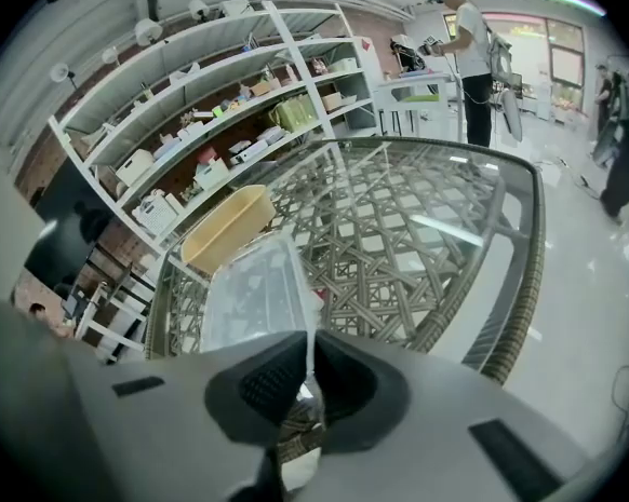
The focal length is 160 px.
distance camera to the spot at x=190, y=240 ... 25.0cm
estimated 3D distance, the yellow tray @ x=226, y=229 to the spot at x=428, y=301 ... 23.3cm
the yellow tray @ x=226, y=229 depth (from camera) ... 19.7cm
the spot at x=428, y=301 range from camera ... 11.0cm
the spot at x=418, y=293 z distance from camera ... 11.8cm
the spot at x=344, y=111 distance from lens ... 152.7cm
foreground pick, the spot at x=323, y=190 vs the spot at x=440, y=199 ... the spot at x=440, y=199
